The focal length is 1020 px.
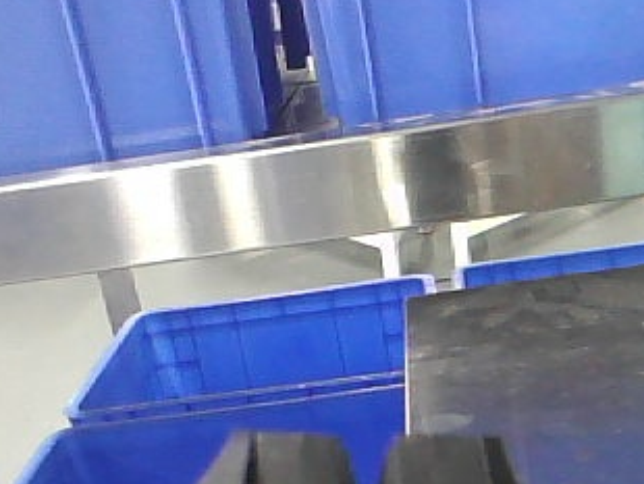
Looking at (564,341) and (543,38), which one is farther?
(543,38)

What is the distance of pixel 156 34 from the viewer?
0.628 m

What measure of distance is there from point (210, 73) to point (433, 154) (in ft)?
0.493

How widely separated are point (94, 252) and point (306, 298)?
0.884m

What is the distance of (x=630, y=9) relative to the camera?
625 mm

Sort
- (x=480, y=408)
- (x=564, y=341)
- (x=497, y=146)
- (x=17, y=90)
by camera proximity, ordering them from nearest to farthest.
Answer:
(x=480, y=408)
(x=564, y=341)
(x=497, y=146)
(x=17, y=90)

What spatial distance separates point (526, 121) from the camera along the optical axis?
58.0 cm

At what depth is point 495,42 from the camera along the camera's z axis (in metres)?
0.635

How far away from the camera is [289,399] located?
3.710 feet

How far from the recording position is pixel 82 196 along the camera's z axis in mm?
611

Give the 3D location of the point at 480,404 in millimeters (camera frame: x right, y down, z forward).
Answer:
(75, 77, 479)

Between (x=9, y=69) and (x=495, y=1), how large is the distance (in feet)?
0.989

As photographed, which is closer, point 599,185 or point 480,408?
point 480,408

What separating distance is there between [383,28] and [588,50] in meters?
0.127

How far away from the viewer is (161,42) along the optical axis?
63.0cm

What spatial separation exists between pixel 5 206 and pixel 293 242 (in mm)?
174

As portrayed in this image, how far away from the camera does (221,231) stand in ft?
2.014

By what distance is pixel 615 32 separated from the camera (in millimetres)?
630

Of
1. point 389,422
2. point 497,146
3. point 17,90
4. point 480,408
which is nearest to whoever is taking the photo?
point 480,408

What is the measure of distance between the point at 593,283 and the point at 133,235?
0.896 ft

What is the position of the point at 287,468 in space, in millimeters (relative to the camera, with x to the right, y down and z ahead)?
(-4, 24, 108)

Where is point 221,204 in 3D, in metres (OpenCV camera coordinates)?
(-0.060, -0.022, 0.608)

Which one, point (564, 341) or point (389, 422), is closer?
point (564, 341)
